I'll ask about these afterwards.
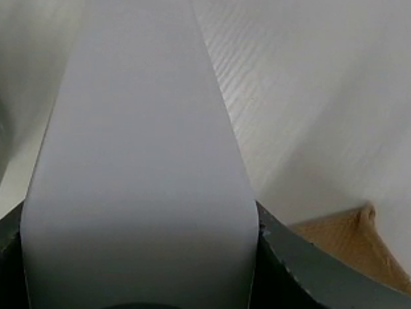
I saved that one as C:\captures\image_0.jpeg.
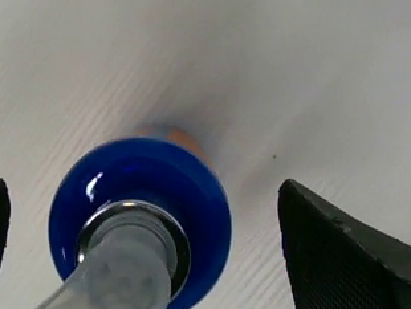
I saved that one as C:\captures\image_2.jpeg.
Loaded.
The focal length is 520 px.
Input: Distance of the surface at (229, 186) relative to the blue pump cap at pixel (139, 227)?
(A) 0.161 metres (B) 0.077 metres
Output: A
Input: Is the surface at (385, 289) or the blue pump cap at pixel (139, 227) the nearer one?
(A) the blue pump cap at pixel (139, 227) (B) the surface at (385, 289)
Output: B
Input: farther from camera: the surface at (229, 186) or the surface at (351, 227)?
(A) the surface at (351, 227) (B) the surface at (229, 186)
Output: B
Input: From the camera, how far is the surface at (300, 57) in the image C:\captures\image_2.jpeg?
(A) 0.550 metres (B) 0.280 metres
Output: B
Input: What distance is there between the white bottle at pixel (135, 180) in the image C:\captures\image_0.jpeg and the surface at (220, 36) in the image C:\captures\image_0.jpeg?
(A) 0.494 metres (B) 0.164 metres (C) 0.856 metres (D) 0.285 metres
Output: B
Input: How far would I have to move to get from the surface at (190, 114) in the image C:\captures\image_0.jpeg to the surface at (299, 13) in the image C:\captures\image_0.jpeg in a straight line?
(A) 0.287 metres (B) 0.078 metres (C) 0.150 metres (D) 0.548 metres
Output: C
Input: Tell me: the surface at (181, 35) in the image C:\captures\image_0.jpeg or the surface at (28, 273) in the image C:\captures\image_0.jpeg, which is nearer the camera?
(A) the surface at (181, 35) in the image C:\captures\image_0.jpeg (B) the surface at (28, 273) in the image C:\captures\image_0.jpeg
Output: B
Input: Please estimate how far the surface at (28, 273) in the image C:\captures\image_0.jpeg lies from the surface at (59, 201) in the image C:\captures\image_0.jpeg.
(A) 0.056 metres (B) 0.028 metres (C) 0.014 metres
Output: C
